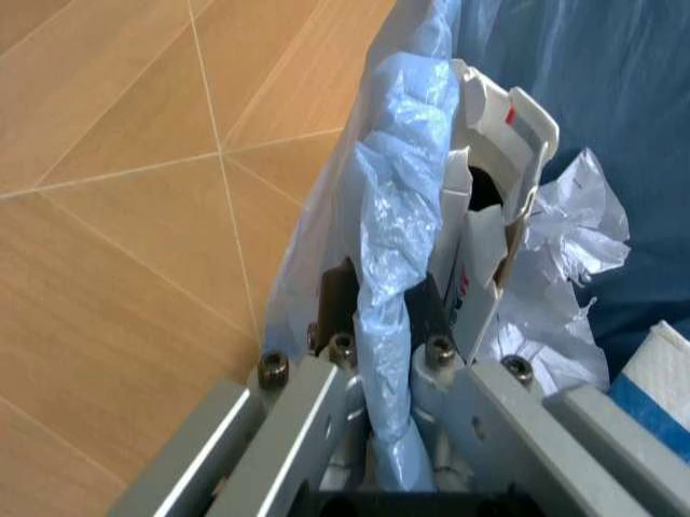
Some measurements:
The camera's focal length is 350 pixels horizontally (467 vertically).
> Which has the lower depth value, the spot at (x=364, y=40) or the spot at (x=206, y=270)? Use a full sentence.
Depth-wise, of the spot at (x=364, y=40) and the spot at (x=206, y=270), the nearer is the spot at (x=206, y=270).
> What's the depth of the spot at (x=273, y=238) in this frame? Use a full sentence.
By my estimate, the spot at (x=273, y=238) is 43 cm from the camera.
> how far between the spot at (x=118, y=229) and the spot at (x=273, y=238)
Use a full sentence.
From the spot at (x=118, y=229) to the spot at (x=273, y=238) it is 17 cm.
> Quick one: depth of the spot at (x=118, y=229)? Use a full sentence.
From the lens, the spot at (x=118, y=229) is about 39 cm away.
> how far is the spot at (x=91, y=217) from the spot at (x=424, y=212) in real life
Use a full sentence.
Measured in 3D, the distance from the spot at (x=424, y=212) to the spot at (x=91, y=217) is 43 cm.
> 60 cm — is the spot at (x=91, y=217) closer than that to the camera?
Yes.
